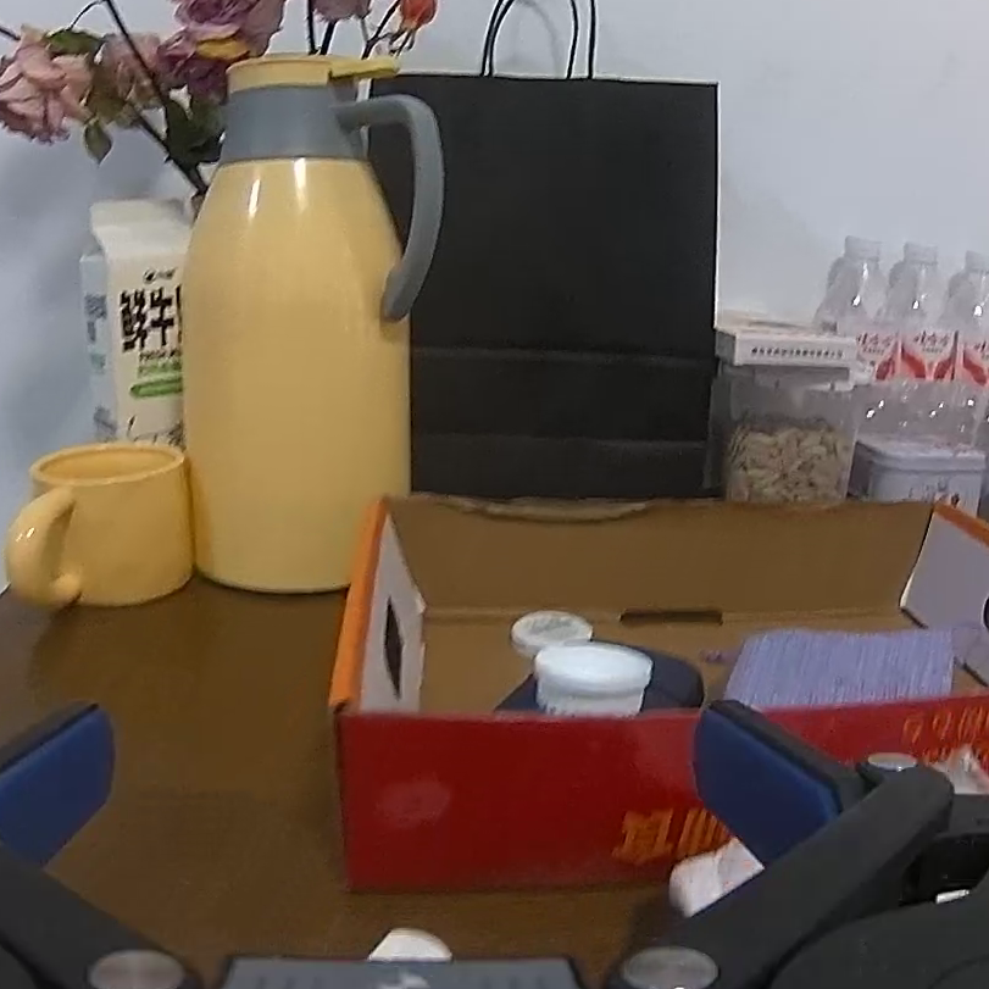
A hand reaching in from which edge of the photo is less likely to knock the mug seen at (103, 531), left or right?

right

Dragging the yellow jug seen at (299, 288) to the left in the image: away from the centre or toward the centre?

away from the centre

